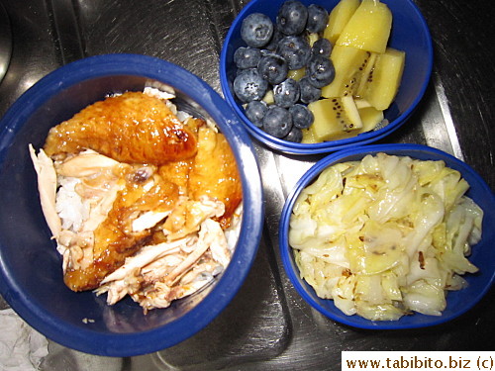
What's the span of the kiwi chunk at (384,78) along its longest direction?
It comes to about 30 mm.

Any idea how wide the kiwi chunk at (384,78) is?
That'd be about 15 mm.

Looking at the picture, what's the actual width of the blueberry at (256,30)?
Close to 16 mm.

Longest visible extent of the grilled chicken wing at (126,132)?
I make the grilled chicken wing at (126,132) about 59 mm.

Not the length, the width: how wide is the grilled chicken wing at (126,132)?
It's about 29 mm across.

